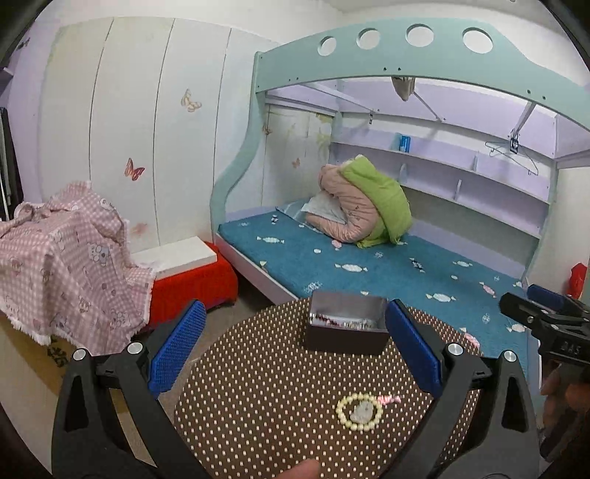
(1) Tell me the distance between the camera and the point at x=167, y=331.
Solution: 0.08 meters
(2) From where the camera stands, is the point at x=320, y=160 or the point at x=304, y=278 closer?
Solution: The point at x=304, y=278
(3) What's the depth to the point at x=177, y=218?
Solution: 1.29 meters
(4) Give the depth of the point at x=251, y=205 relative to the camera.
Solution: 1.64 meters
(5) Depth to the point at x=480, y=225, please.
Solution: 1.21 meters
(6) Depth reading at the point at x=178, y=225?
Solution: 1.31 meters
